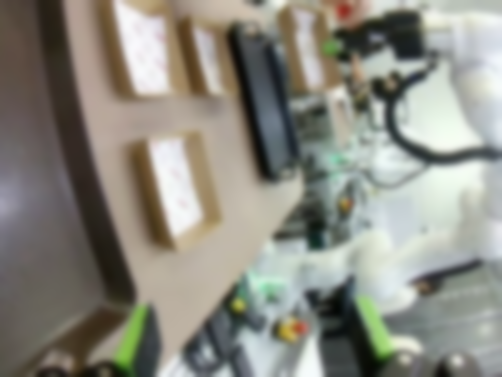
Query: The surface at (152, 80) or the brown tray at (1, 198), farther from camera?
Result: surface at (152, 80)
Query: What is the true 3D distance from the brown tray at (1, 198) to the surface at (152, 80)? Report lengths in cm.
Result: 28.0
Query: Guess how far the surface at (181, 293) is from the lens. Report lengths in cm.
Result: 45.4
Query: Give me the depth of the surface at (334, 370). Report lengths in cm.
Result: 309.1
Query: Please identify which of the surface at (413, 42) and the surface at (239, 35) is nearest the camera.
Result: surface at (413, 42)
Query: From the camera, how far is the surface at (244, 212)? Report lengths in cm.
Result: 67.5
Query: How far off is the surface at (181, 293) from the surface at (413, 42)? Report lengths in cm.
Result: 52.7
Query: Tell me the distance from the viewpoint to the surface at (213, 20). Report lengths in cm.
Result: 68.5
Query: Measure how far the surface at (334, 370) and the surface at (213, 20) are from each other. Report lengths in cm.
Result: 333.1
